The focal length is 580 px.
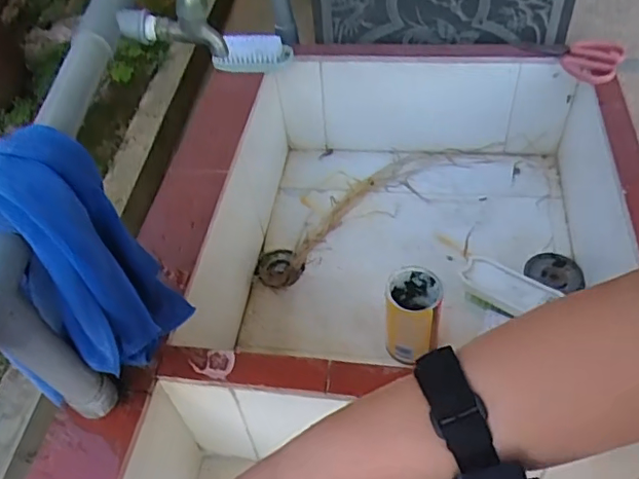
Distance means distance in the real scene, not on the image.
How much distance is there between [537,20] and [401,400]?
762mm

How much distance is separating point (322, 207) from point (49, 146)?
0.512 metres

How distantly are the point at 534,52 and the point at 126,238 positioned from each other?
24.75 inches

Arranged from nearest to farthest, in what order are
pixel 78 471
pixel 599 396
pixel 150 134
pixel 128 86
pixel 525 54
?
pixel 599 396 → pixel 78 471 → pixel 525 54 → pixel 150 134 → pixel 128 86

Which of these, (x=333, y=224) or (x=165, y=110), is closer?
(x=333, y=224)

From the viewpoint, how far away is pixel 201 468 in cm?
64.5

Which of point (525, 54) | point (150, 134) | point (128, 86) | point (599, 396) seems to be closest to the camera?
point (599, 396)

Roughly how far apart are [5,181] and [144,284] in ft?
0.599

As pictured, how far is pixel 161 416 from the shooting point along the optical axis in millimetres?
633

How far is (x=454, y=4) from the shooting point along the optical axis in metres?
0.859

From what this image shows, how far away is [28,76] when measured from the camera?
194.9cm

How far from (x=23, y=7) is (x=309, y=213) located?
1798 mm

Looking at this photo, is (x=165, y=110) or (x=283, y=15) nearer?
(x=283, y=15)

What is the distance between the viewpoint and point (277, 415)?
22.07 inches

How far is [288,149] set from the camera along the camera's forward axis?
965mm

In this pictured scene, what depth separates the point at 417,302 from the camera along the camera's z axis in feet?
2.354

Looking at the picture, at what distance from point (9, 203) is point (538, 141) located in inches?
30.74

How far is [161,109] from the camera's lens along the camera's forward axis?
6.217 feet

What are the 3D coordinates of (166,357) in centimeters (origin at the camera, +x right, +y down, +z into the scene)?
(-14.5, 11.2, 55.1)

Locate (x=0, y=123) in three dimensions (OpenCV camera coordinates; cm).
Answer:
(-101.8, -36.9, 184.8)

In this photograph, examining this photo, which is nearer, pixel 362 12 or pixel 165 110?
pixel 362 12

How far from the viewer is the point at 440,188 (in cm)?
90.4

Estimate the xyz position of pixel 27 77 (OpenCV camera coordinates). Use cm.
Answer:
(-98.0, -54.2, 194.1)
